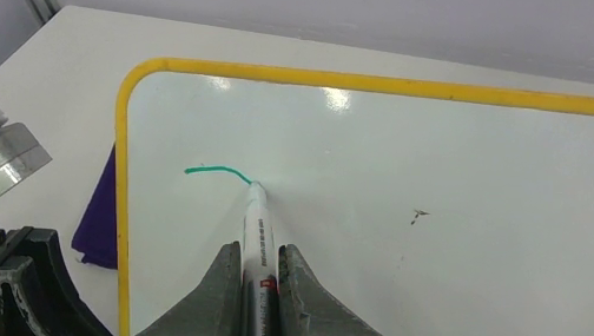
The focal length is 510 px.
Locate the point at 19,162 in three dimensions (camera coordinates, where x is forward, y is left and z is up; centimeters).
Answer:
(20.7, 11.7, 0.3)

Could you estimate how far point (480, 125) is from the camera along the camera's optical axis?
0.591ft

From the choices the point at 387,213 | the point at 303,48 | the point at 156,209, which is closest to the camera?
the point at 387,213

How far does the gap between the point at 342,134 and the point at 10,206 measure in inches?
17.25

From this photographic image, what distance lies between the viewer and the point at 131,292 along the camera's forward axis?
9.52 inches

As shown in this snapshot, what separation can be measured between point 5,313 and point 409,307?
17.1 centimetres

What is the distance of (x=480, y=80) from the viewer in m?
0.552

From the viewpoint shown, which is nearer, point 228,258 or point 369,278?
point 228,258

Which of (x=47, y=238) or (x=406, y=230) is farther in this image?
(x=47, y=238)

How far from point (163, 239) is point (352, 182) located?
0.304ft

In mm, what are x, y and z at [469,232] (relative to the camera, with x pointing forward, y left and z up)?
(188, -63, -24)

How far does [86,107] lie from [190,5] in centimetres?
19.7

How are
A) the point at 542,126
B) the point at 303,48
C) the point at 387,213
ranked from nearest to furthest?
1. the point at 542,126
2. the point at 387,213
3. the point at 303,48

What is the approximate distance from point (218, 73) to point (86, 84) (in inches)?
18.85

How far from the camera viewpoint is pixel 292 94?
0.645ft

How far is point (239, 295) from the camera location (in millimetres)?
106

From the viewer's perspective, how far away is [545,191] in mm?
178

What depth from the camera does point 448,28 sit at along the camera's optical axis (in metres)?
0.565

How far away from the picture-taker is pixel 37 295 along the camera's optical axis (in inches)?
8.79

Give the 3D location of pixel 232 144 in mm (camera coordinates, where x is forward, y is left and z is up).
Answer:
(208, 26, 9)

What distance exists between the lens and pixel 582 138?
0.565 ft

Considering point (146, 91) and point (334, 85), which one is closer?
point (334, 85)

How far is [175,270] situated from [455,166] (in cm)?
13.1
